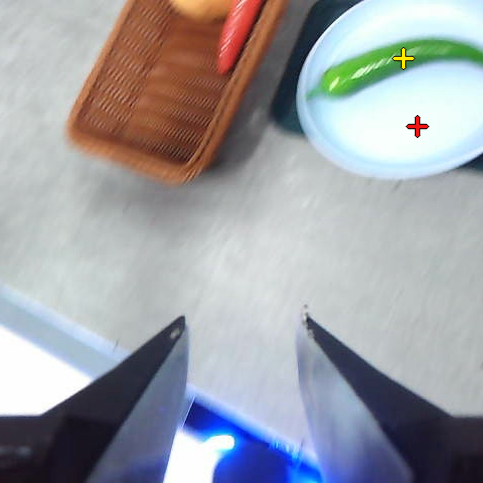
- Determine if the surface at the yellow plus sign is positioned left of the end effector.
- no
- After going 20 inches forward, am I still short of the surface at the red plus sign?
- no
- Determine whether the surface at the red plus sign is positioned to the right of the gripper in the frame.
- yes
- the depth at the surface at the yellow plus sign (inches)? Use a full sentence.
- Relative to the camera, the surface at the yellow plus sign sits at a depth of 16.2 inches.
